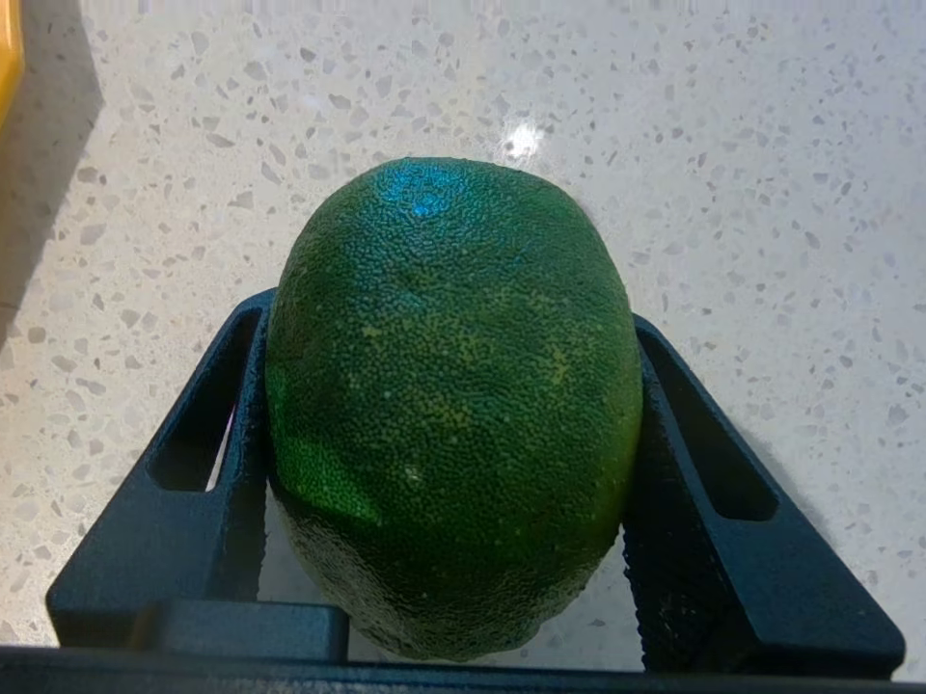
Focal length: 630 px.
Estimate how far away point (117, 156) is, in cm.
14.8
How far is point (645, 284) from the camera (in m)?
0.165
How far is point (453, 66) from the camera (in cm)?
16.5
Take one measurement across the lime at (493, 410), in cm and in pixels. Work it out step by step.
Real size ≈ 5.5 cm
Edges: (268, 410), (641, 410)
Size in pixels = 641 − 268 = 373 px
